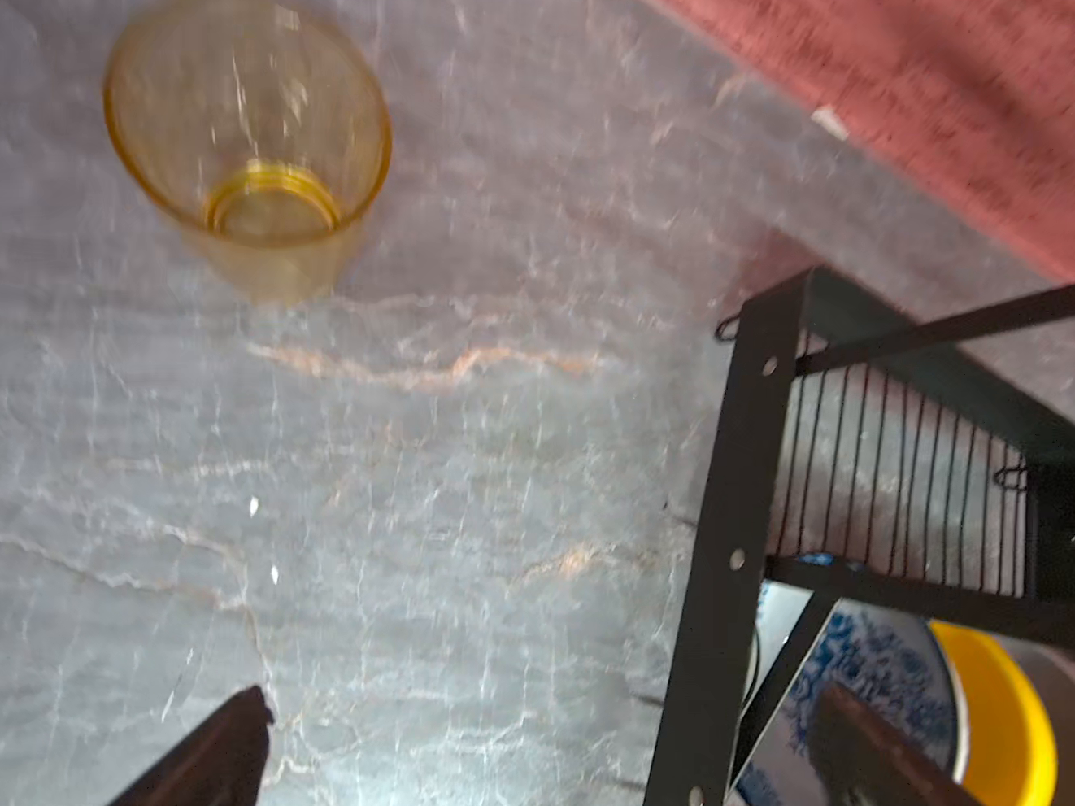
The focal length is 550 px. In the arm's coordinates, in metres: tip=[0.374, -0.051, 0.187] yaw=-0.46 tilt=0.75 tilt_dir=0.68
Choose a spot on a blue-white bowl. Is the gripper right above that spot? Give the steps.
Blue-white bowl: pixel (878, 653)
Where the gripper would land: (394, 600)
Gap right in the image: about 0.226 m
Gap up in the image: about -0.028 m
Image right, in the arm's axes = (cos(yaw), sin(yaw)) = (cos(-0.46), sin(-0.46)) = (0.896, -0.444)
Image up, in the arm's axes = (-sin(yaw), cos(yaw)) = (0.444, 0.896)
Move = gap right * image right + gap up * image up = 0.226 * (0.896, -0.444) + (-0.028) * (0.444, 0.896) = (0.190, -0.125) m
Goal = tip + move = (0.374, -0.051) + (0.190, -0.125) = (0.564, -0.176) m
Length of the move = sqrt(0.190^2 + (-0.125)^2) = 0.227 m
Lined up (within 0.02 m)? 0.227 >= 0.02, so no
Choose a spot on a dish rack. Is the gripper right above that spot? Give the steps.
Dish rack: pixel (889, 459)
Where the gripper would land: (394, 600)
Gap right in the image: about 0.334 m
Gap up in the image: about 0.073 m
Image right, in the arm's axes = (cos(yaw), sin(yaw)) = (cos(-0.46), sin(-0.46)) = (0.896, -0.444)
Image up, in the arm's axes = (-sin(yaw), cos(yaw)) = (0.444, 0.896)
Move = gap right * image right + gap up * image up = 0.334 * (0.896, -0.444) + 0.073 * (0.444, 0.896) = (0.332, -0.083) m
Goal = tip + move = (0.374, -0.051) + (0.332, -0.083) = (0.706, -0.134) m
Length of the move = sqrt(0.332^2 + (-0.083)^2) = 0.342 m
Lined up (within 0.02 m)? 0.342 >= 0.02, so no
